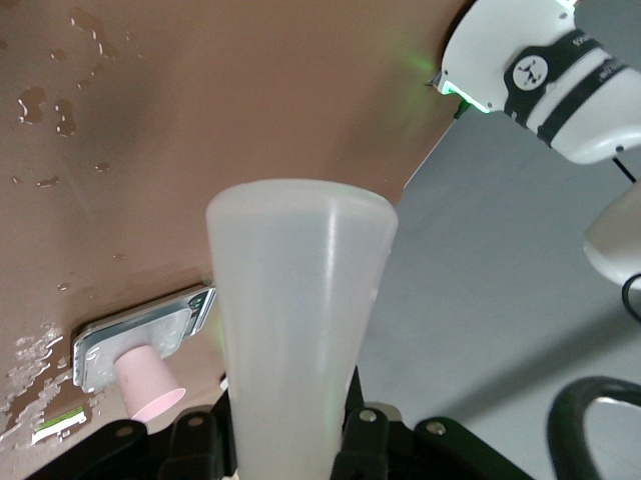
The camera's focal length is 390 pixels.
how big is the pink cup lengthwise
Measure in meters. Digits only.
Answer:
0.094
Determine whether the pink cup or the wet stain seen at x=32, y=97 is closer to the camera.
Answer:
wet stain
